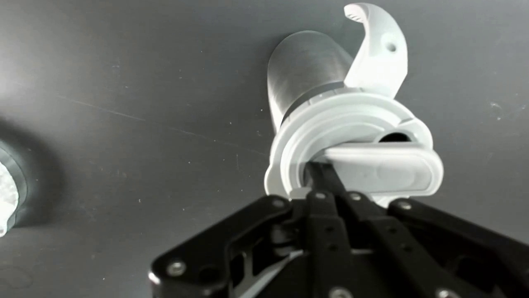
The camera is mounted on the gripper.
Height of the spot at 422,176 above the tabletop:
0.245 m
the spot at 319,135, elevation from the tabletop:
0.232 m
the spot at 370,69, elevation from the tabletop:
0.220 m
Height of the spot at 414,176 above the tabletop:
0.244 m
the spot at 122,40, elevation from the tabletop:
0.000 m
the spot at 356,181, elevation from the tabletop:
0.242 m
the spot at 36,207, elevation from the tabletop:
0.000 m
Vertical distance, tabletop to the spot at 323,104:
0.228 m
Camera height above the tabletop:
0.391 m
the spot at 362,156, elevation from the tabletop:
0.241 m
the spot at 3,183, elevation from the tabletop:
0.019 m
